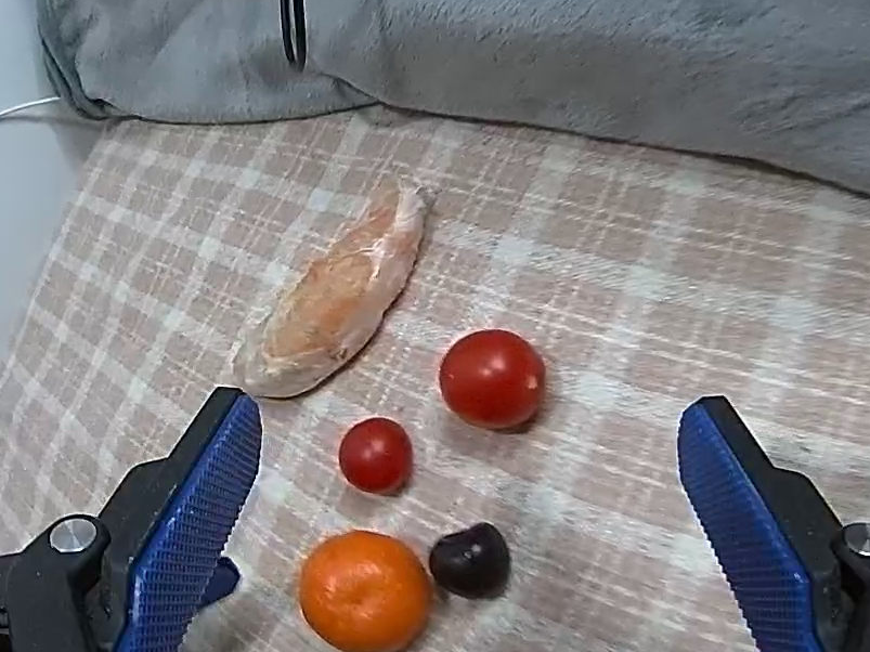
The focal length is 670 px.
From the camera's angle, does the red tomato at [492, 376] head right if it's pushed at the large orange at [360, 586]?

No.

If you pan a magnifier downward starting at the photo's top edge, which of the red tomato at [492, 376] or the large orange at [360, 586] does it pass over first?

The red tomato.

Which of the large orange at [360, 586] or the red tomato at [492, 376] sits with a smaller gap to the image's lower border?

The large orange.

To decrease the gap between the red tomato at [492, 376] and the large orange at [360, 586] by moving only the red tomato at [492, 376], do I sweep it right or left in the image?

Left.

